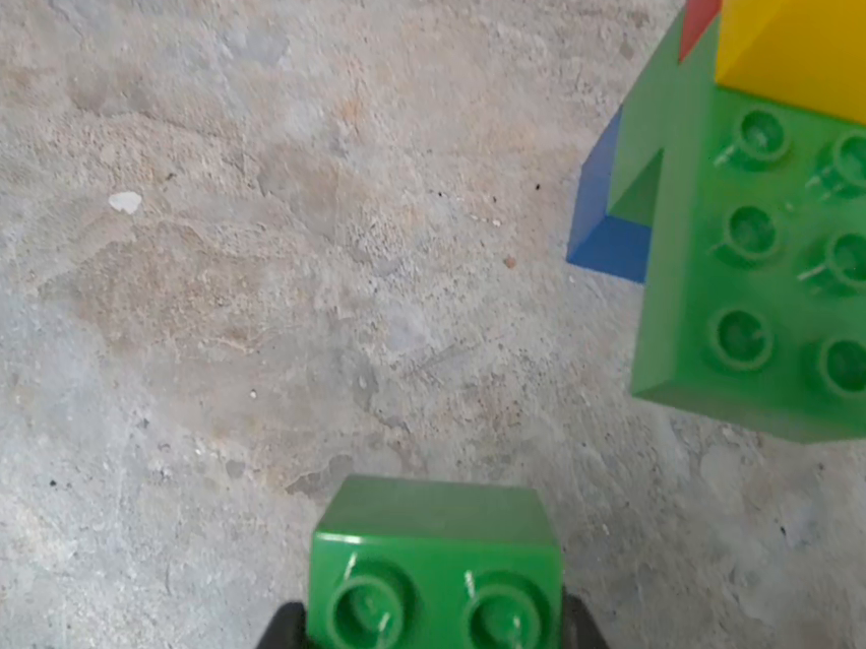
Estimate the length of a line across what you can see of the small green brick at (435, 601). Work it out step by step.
Real span ≈ 3.2 cm
Endpoints: (308, 591), (559, 611)
Span in the image = sqrt((559 - 308)^2 + (611 - 591)^2) = 252 px
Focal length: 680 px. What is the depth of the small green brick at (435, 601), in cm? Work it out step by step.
Distance from the camera = focal length * real span / span in the image = 680 * 3.2 / 252 = 8.6 cm
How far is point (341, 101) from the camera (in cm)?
22.6
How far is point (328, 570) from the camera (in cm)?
8.9
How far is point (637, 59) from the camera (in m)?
0.236
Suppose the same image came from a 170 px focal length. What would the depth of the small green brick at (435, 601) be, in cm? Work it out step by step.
Distance from the camera = focal length * real span / span in the image = 170 * 3.2 / 252 = 2.2 cm
